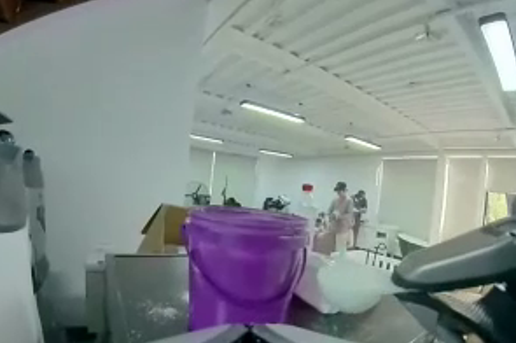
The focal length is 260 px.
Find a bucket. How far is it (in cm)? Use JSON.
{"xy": [245, 266], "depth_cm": 28.1}
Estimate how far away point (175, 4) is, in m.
1.458
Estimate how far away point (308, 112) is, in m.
4.379
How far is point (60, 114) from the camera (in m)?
1.214
